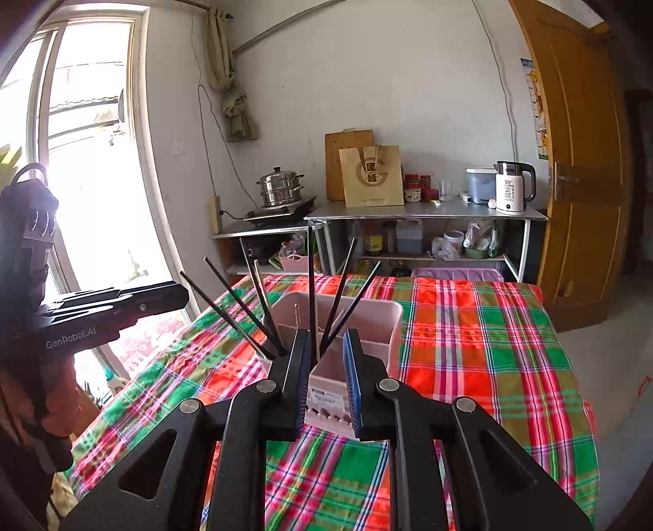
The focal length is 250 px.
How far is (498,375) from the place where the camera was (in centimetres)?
27.5

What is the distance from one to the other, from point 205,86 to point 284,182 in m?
0.903

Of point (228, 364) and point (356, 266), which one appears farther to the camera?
point (356, 266)

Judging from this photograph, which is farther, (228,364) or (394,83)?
(394,83)

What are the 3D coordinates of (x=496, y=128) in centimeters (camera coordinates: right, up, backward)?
(101.0, 85.8, -102.6)

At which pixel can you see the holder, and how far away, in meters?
(367, 323), 0.281 meters

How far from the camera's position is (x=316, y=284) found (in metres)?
0.613

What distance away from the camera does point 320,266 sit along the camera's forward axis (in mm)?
1327

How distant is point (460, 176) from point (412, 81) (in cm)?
64.7

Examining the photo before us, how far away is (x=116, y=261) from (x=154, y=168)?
8.633ft

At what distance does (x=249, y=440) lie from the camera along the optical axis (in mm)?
53

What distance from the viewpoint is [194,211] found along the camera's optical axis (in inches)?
51.17

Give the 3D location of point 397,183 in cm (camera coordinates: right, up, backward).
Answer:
(37.3, 46.1, -118.4)

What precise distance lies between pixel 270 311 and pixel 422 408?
0.235 m

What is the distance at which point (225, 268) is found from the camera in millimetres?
1572

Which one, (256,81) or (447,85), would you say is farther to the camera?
(256,81)

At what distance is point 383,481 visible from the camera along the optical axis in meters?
0.193

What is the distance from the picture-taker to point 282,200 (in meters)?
1.377
